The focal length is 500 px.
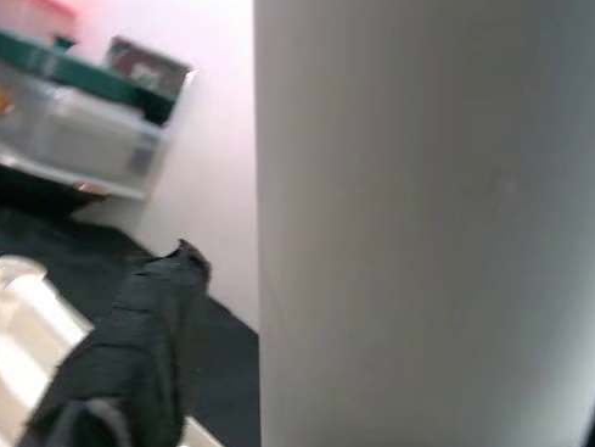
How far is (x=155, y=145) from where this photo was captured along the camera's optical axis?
100.7cm

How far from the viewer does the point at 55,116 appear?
82.9 centimetres

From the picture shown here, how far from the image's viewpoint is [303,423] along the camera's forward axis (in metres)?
0.062

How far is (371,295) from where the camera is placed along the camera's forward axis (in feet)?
0.165

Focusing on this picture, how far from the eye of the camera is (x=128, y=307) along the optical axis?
79 mm

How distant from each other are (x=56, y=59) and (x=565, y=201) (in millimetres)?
962

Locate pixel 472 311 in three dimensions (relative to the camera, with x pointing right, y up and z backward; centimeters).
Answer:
(1.7, -0.8, -4.7)

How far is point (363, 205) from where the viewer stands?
0.048m

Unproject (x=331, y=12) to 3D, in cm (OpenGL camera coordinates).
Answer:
(0.3, 1.9, -4.4)

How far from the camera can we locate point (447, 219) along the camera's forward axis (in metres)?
0.044

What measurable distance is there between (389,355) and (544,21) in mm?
34

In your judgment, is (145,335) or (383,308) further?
(145,335)

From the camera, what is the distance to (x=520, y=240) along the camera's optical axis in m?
0.044

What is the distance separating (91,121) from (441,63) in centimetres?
93.4

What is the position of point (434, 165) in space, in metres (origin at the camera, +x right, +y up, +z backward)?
(0.012, 0.005, -0.043)

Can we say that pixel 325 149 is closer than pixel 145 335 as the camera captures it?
Yes

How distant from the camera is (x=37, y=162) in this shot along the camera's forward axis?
847 millimetres

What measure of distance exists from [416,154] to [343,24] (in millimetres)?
13

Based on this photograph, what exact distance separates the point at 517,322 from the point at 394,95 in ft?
0.081

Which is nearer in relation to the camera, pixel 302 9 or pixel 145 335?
pixel 302 9

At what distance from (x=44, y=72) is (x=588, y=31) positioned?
958 mm
